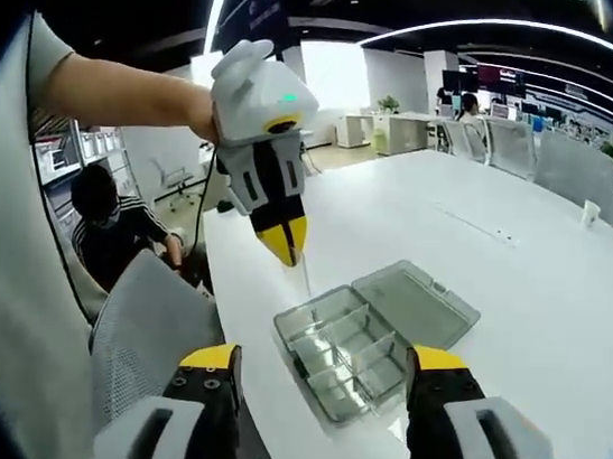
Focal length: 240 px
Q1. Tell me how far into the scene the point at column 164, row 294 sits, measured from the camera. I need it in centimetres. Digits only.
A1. 30.1

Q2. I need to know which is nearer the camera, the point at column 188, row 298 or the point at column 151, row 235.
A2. point at column 188, row 298

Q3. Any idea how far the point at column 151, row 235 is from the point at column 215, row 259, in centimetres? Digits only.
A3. 66.4

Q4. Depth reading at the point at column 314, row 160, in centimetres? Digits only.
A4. 415.3

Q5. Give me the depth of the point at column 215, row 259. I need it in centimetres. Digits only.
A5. 52.5

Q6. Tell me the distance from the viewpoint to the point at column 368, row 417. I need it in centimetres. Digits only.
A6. 19.2

